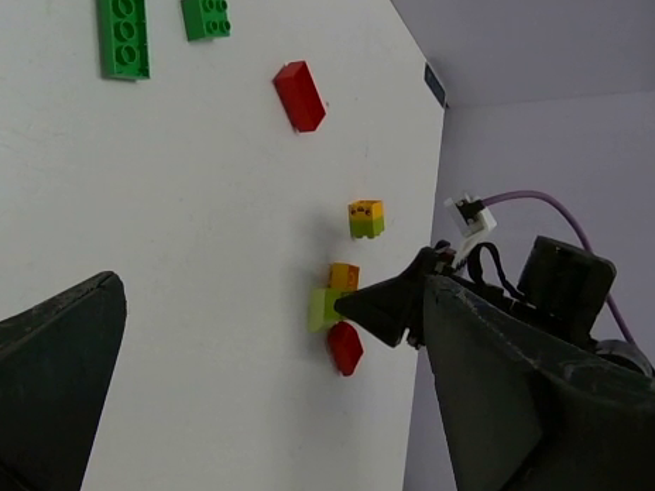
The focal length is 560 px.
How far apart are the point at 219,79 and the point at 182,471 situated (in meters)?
0.325

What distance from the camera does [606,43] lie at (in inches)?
31.21

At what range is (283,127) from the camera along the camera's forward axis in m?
0.547

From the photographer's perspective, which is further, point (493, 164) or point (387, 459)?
point (493, 164)

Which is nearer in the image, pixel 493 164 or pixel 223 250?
pixel 223 250

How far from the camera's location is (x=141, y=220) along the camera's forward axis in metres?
0.396

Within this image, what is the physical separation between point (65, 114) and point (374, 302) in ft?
1.097

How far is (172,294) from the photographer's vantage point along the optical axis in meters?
0.426

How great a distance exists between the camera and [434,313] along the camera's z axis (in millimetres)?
141

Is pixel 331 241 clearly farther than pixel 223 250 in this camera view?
Yes

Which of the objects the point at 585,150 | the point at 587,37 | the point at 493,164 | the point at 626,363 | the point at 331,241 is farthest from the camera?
the point at 493,164

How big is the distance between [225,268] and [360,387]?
1.061 ft

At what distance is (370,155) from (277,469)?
395mm

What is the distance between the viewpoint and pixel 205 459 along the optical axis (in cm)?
46.9

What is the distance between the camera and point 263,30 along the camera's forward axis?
51.1 centimetres

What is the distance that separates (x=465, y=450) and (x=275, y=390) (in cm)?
45.8

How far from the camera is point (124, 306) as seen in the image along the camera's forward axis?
149mm

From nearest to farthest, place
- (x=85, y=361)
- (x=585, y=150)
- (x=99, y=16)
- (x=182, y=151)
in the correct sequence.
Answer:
(x=85, y=361) < (x=99, y=16) < (x=182, y=151) < (x=585, y=150)

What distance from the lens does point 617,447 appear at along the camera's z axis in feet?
0.208

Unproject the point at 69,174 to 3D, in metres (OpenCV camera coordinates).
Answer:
(-0.165, -0.045, 0.342)

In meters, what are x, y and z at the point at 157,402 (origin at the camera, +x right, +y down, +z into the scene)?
(-0.130, 0.120, 0.418)

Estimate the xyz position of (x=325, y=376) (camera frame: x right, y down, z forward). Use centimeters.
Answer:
(-0.3, 15.0, 64.4)

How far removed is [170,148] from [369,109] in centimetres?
36.2
